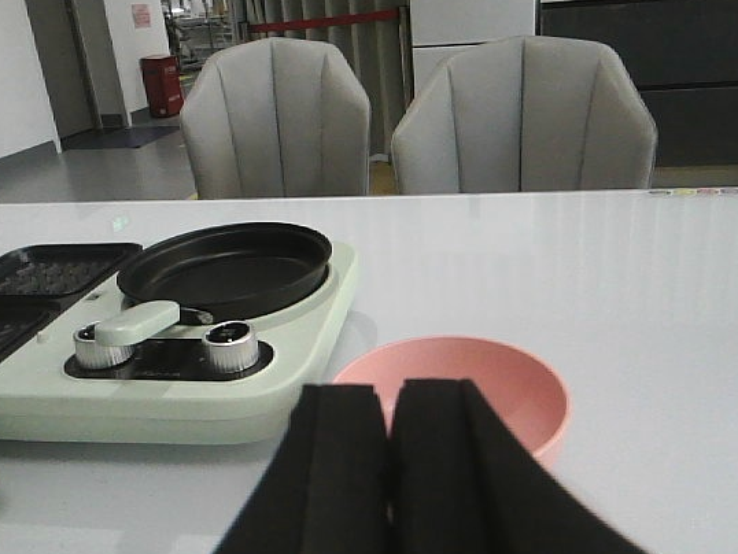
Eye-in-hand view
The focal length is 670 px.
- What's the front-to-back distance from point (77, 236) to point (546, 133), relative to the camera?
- Roughly 0.43 m.
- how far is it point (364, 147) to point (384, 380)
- Roughly 1.37 m.
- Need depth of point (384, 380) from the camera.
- Roughly 0.41 m.
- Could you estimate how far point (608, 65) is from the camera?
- Roughly 1.22 m.
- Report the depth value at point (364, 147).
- Roughly 1.72 m.
